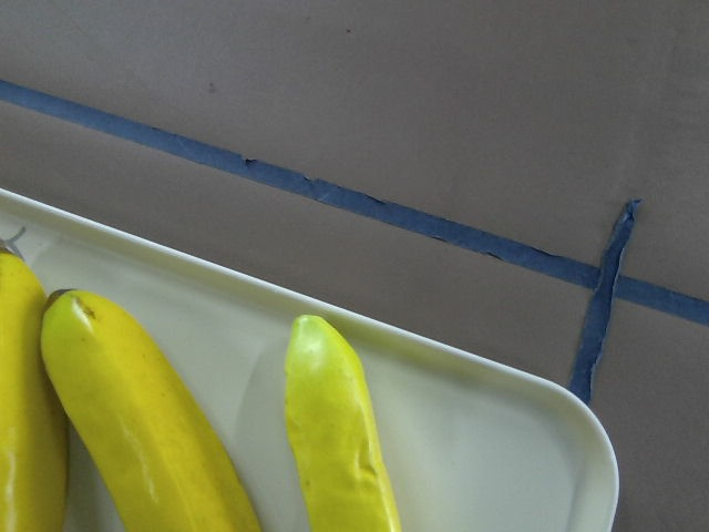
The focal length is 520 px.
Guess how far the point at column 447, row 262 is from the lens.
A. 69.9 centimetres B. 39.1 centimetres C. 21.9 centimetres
C

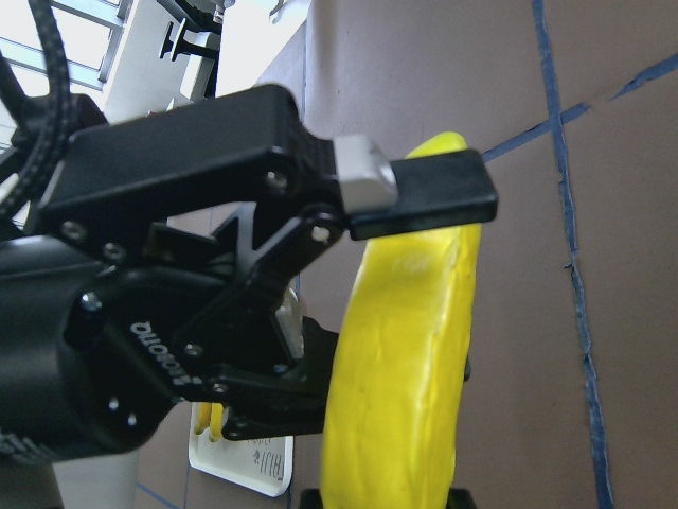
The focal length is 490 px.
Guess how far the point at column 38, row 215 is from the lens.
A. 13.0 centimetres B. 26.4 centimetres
A

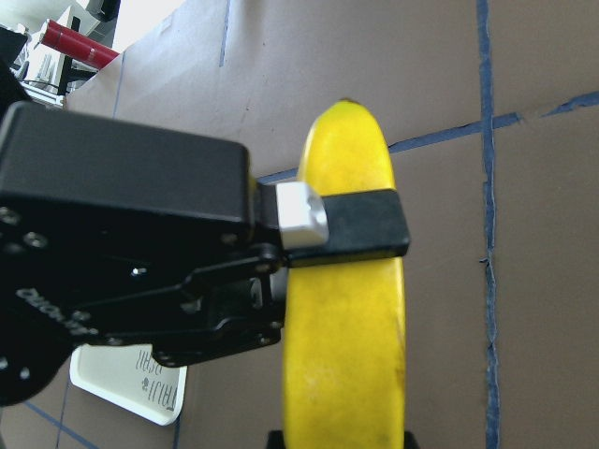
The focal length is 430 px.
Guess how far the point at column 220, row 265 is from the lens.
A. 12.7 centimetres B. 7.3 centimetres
A

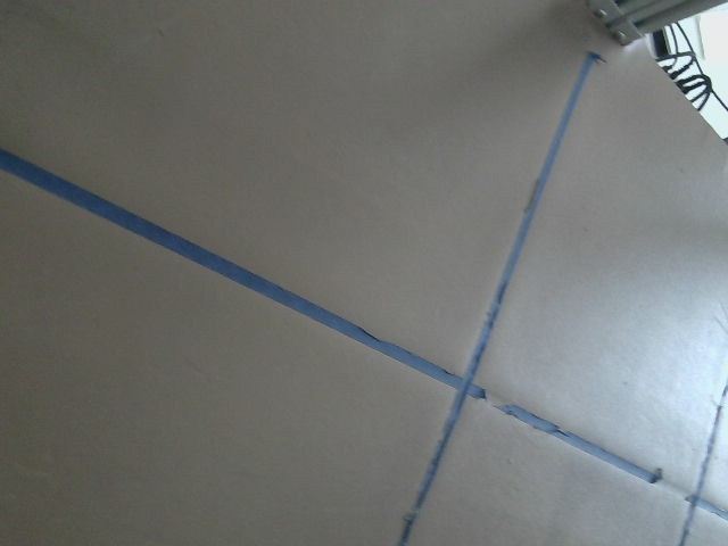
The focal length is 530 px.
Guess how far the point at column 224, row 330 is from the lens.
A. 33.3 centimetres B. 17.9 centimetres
A

